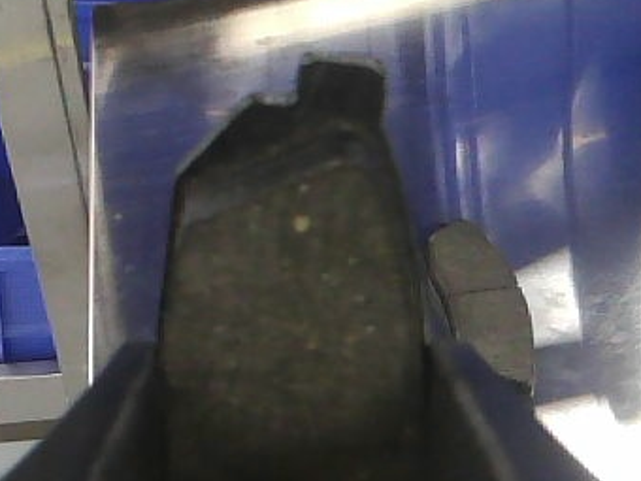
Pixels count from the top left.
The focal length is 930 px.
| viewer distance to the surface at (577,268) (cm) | 44.5 |
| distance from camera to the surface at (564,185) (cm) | 49.2 |
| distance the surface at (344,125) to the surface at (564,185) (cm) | 40.1 |
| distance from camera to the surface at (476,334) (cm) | 40.0 |
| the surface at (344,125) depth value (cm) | 11.1 |
